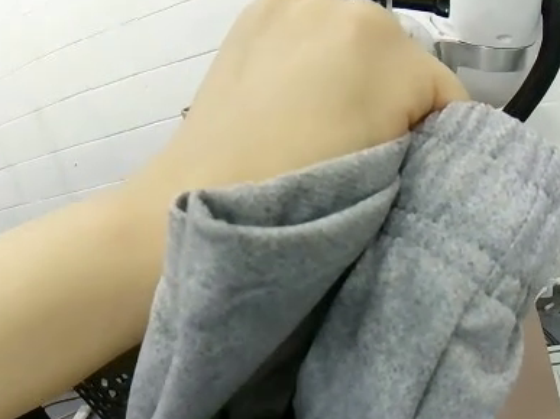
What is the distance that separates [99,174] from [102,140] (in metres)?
0.151

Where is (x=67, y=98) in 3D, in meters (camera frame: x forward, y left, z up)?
(1.998, 0.864, 0.467)

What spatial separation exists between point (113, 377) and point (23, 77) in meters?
1.886

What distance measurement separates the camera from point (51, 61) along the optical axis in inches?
76.37

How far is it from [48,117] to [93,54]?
364mm

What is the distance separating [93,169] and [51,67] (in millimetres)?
470

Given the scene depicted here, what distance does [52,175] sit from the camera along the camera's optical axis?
2.155 m

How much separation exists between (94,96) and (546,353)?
6.091 feet

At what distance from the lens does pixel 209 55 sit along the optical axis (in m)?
1.833

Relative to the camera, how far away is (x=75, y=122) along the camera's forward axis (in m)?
2.031

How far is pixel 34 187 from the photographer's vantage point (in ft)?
7.244

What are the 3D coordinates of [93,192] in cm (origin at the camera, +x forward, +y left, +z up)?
(214.2, 79.5, 8.0)

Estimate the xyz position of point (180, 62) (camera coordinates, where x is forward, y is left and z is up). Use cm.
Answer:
(185.8, 36.2, 54.6)

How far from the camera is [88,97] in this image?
77.85 inches

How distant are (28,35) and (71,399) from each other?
1.624 metres

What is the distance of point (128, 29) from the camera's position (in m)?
1.841

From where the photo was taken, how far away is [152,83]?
6.256 feet

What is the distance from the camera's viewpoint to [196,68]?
1.860 meters
